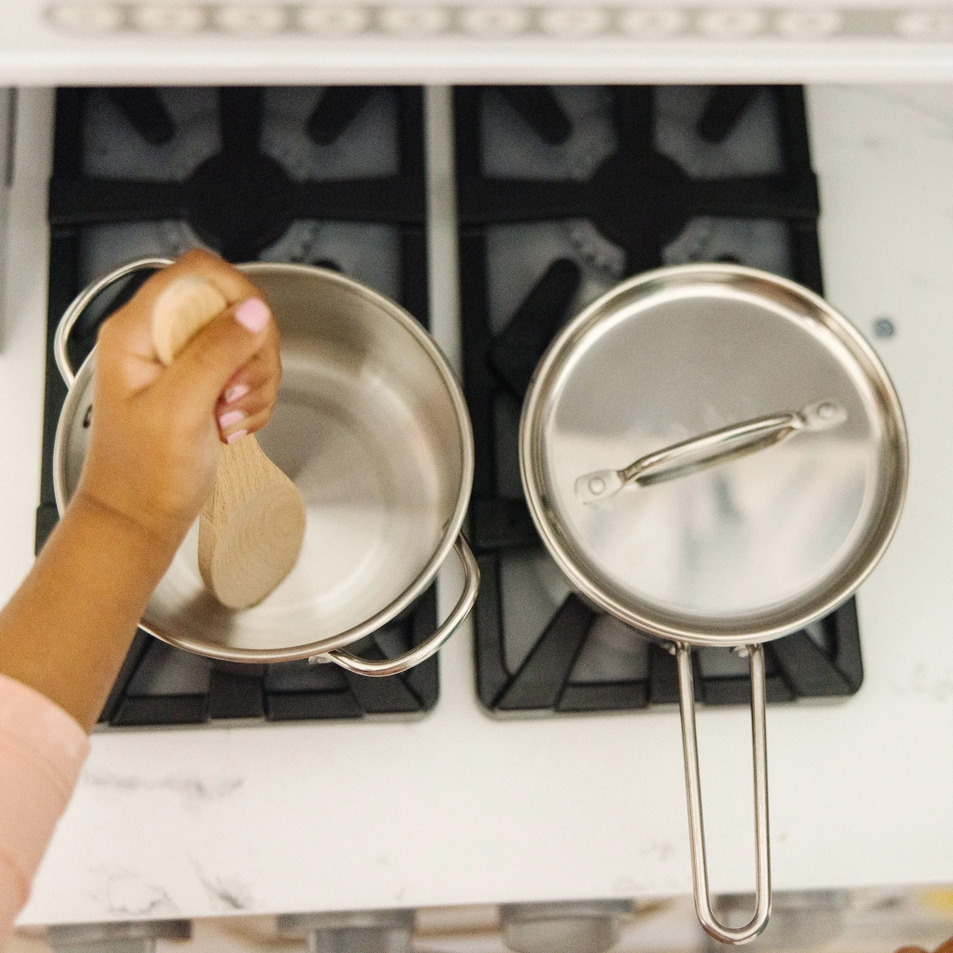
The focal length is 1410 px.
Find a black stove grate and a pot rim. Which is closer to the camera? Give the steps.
Black stove grate: at (241, 234), depth ≈ 51.5 cm
Pot rim: at (450, 524), depth ≈ 44.7 cm
Depths: 44.7 < 51.5
Answer: pot rim
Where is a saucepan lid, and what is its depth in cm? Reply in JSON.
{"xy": [712, 453], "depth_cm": 48.6}
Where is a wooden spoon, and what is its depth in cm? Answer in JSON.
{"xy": [241, 478], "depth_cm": 45.8}
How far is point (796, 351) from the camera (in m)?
0.497
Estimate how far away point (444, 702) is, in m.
0.503
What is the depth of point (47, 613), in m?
0.377
